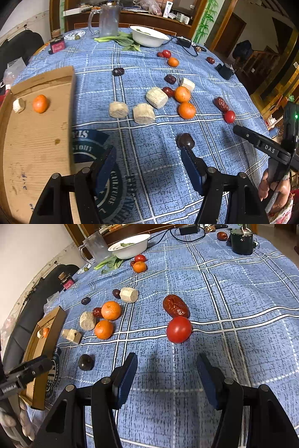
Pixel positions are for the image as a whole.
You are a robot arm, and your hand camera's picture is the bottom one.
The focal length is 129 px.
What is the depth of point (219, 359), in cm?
13.0
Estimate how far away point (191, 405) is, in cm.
10.9
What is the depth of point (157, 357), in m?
0.15
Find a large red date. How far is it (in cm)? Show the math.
Pixel: (176, 306)
Edge pixels: (168, 315), (183, 301)
Span in the image = √((183 − 168)² + (315 − 301)²) = 21 px
Physical span ≈ 2.8 cm
Distance = focal length × physical span / span in the image = 129 × 2.8 / 21 = 17.2 cm
